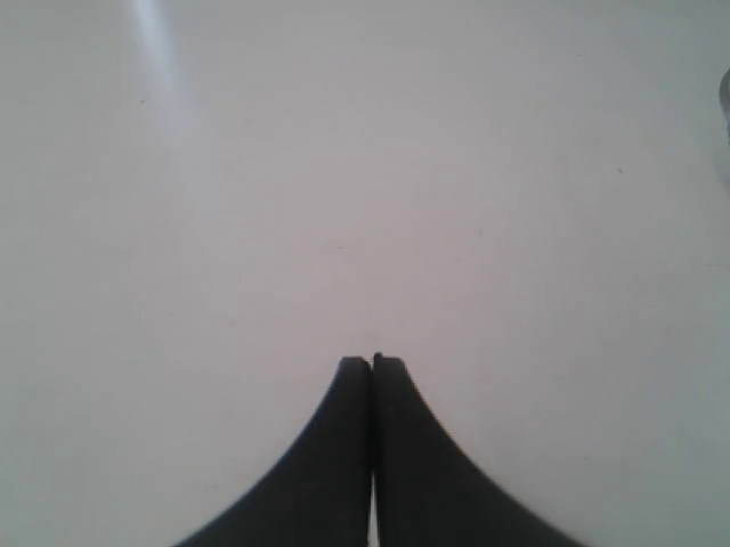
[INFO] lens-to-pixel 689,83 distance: 0.480 m
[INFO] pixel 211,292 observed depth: 0.299 m
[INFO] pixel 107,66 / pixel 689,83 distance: 0.499 m
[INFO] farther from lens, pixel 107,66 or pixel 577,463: pixel 107,66
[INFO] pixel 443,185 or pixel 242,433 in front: pixel 242,433
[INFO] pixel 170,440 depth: 0.237 m
